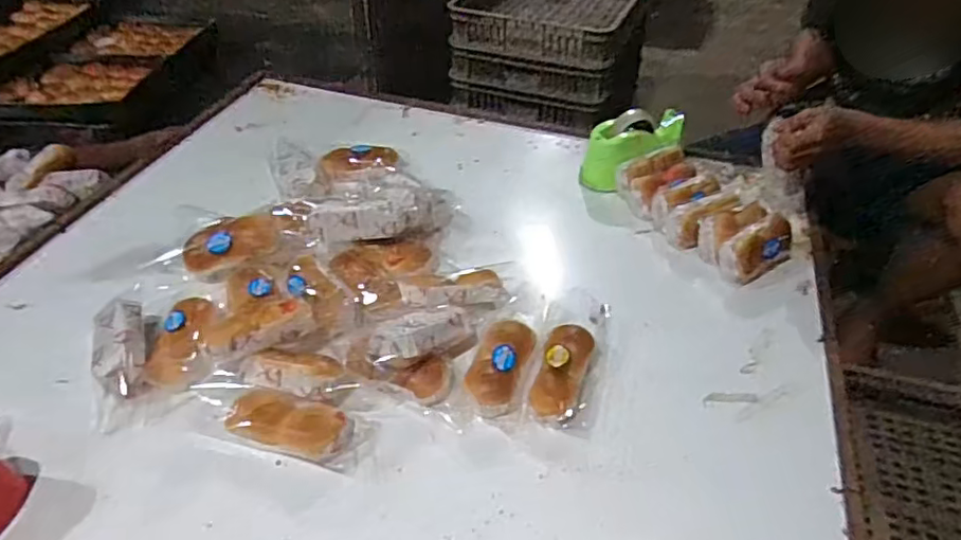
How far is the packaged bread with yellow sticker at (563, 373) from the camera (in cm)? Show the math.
Opposite edges: (588, 296), (558, 430)
True size ≈ 18.3 cm
Size in the image = √((588 − 558)² + (430 − 296)²) = 137 px
Focal length ≈ 630 px
Distance = focal length × true size / size in the image = 630 × 18.3 / 137 = 84.2 cm
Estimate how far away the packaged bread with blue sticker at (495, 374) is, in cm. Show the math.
Opposite edges: (515, 319), (483, 415)
True size ≈ 13.1 cm
Size in the image = √((515 − 483)² + (415 − 319)²) = 101 px
Distance = focal length × true size / size in the image = 630 × 13.1 / 101 = 81.7 cm
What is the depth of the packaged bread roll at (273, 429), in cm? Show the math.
Opposite edges: (199, 400), (371, 449)
True size ≈ 21.8 cm
Size in the image = √((371 − 199)² + (449 − 400)²) = 179 px
Distance = focal length × true size / size in the image = 630 × 21.8 / 179 = 76.7 cm
